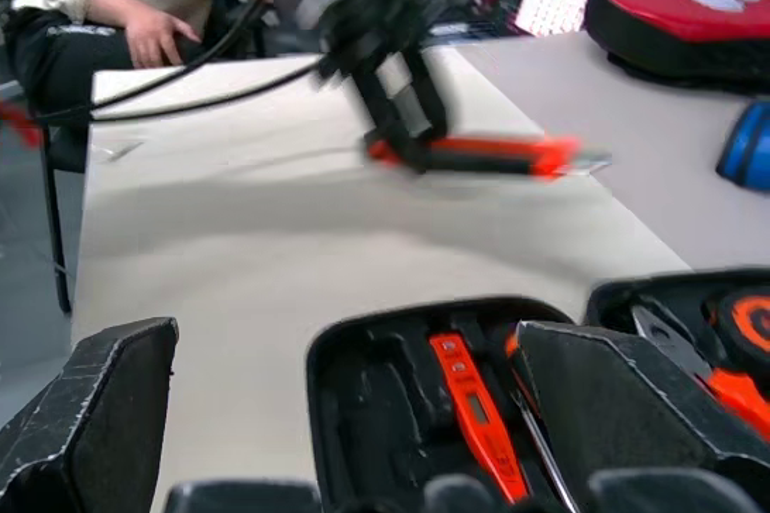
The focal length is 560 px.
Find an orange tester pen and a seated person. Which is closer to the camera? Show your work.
Orange tester pen: pixel (474, 406), depth ≈ 24.7 cm
Seated person: pixel (136, 21), depth ≈ 97.4 cm
Compare the depths: 24.7 < 97.4
Closer to the camera: orange tester pen
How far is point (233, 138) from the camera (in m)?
0.463
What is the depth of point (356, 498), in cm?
22.3
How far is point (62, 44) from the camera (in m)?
1.048
